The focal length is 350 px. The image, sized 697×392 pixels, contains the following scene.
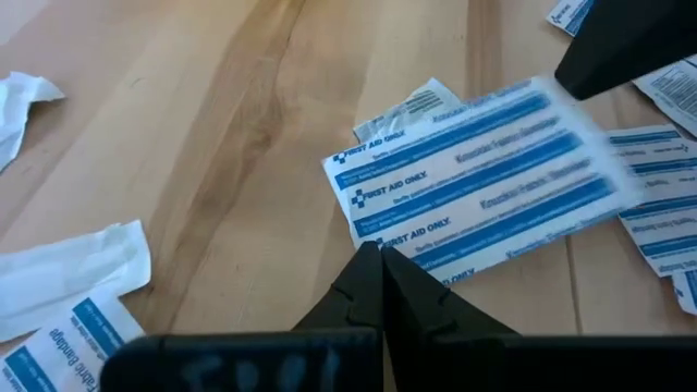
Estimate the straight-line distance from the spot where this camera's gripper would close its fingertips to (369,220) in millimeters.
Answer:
14

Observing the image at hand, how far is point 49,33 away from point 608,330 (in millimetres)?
226

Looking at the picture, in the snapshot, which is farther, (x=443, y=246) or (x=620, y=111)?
(x=620, y=111)

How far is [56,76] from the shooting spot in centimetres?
12.5

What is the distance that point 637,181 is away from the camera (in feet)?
0.472

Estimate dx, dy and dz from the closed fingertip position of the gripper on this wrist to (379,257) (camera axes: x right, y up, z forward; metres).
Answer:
(-0.003, 0.003, -0.014)

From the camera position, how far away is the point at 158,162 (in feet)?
0.378

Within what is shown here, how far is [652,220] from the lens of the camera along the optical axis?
0.135 metres

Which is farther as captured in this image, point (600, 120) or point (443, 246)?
point (600, 120)

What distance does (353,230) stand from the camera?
11.5 centimetres

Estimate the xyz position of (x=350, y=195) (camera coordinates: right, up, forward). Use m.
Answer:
(0.000, 0.001, 0.120)

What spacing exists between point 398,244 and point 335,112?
5.8 centimetres

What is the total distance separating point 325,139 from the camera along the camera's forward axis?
130mm

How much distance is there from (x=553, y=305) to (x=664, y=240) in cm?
5.9

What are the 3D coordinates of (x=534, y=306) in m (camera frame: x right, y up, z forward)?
(0.059, -0.035, 0.113)

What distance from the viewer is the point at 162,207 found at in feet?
0.357

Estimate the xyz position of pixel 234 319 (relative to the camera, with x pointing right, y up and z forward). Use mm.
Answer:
(-32, -33, 97)

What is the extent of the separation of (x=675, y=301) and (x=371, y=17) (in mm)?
166

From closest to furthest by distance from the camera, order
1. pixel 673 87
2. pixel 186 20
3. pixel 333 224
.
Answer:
1. pixel 333 224
2. pixel 186 20
3. pixel 673 87

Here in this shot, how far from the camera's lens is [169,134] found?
0.397 feet

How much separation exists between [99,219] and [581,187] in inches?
5.91

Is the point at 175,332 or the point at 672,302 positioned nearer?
the point at 175,332

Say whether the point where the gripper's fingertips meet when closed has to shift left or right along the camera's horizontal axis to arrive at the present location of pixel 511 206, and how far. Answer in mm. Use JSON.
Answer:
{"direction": "right", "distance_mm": 42}

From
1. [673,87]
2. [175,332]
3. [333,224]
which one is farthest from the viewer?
[673,87]

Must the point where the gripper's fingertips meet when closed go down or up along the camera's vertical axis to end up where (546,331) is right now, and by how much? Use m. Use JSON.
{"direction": "down", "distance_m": 0.022}

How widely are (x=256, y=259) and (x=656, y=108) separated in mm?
198

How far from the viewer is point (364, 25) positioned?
0.164 m
